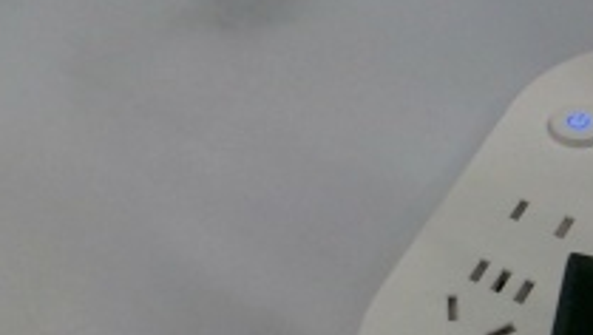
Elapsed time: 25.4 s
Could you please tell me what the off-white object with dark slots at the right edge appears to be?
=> It appears to be a power strip or extension socket, only partly in view.
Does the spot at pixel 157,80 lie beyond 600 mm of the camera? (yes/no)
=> No.
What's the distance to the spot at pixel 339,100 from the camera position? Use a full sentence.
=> From where the picture was taken, the spot at pixel 339,100 is about 277 mm away.
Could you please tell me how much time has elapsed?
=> The elapsed time is 25.4 seconds.
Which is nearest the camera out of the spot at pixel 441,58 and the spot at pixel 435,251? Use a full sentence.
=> Between the spot at pixel 435,251 and the spot at pixel 441,58, the nearer to the camera turns out to be the spot at pixel 435,251.
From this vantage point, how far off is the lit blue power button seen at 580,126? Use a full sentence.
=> Relative to the camera, the lit blue power button seen at 580,126 sits at a depth of 209 mm.
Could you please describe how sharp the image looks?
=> The image is rather soft and slightly blurry, with little fine detail.
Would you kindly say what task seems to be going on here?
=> The task isn't clear from this photo, though the camera may be positioned for something involving the slotted device at the right.
